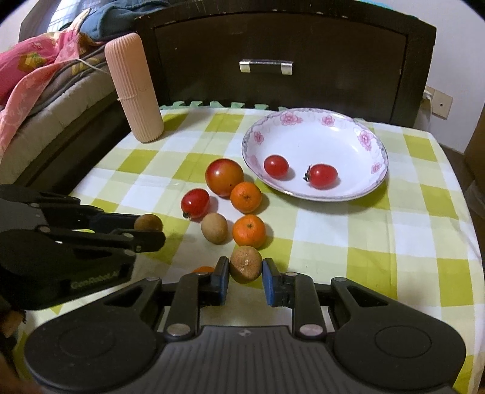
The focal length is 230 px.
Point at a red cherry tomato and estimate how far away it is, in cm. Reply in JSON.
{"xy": [194, 204], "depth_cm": 23.4}
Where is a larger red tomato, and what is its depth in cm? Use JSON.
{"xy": [224, 174], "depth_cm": 24.2}
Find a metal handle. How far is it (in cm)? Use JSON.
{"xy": [283, 67], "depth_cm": 30.9}
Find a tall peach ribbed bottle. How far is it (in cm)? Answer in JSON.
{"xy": [125, 54], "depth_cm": 22.4}
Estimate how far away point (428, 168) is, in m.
0.254
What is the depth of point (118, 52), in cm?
21.8
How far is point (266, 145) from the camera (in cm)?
29.8
